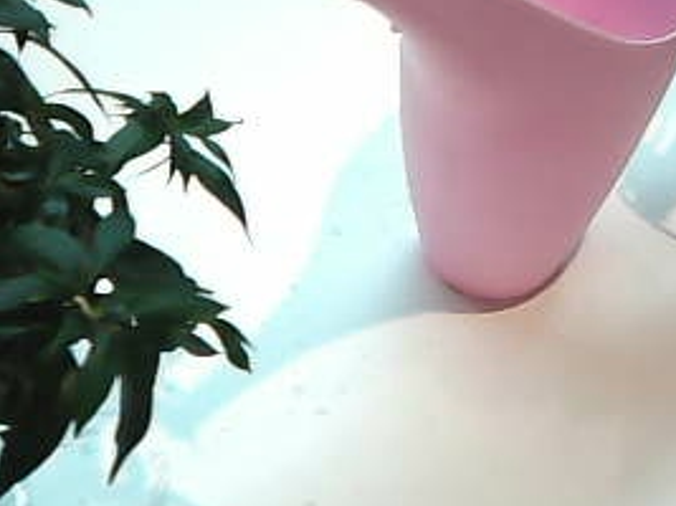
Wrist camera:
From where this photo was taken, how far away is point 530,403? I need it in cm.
55.4cm
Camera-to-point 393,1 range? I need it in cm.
39.5cm
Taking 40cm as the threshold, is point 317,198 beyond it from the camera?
Yes
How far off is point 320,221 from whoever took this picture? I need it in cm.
62.3cm
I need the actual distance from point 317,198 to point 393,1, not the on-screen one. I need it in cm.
24.5cm
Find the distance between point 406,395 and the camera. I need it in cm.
55.4cm
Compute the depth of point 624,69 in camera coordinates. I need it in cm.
44.3cm
